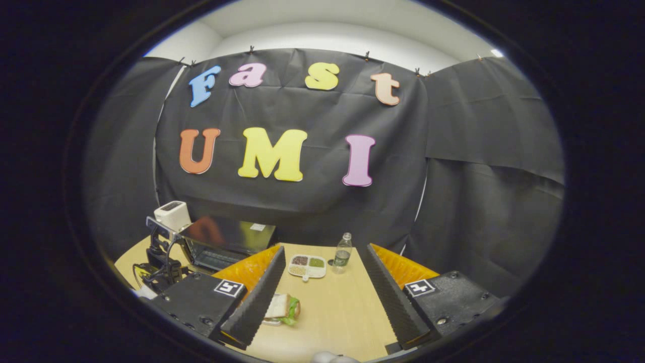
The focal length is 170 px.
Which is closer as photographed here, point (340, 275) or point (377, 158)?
point (340, 275)

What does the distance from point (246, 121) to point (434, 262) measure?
132.8 cm

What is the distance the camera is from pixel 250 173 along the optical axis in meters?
0.787

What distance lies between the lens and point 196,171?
0.740 meters

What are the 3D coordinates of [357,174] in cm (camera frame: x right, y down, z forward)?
(17.2, -6.1, 81.5)

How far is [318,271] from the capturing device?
57.4cm

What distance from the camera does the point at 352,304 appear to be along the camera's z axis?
0.399 meters

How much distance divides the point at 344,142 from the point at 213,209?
2.810 ft

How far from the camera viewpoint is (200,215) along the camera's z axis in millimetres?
771

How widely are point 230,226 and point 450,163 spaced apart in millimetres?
1052

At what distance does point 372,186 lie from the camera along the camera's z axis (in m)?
0.839

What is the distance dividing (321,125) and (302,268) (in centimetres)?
76.8

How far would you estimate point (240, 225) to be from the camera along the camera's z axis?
0.568 meters

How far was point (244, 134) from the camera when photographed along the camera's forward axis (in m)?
0.745

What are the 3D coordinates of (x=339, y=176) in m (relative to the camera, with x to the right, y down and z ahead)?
(0.081, -0.049, 0.817)

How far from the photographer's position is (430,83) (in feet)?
2.219

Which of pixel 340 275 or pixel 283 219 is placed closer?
pixel 340 275

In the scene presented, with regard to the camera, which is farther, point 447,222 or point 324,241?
point 324,241

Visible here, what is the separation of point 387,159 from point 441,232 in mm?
539

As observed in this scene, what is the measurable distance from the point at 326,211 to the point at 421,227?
0.578 meters

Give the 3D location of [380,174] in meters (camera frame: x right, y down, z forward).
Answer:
(0.308, -0.061, 0.831)
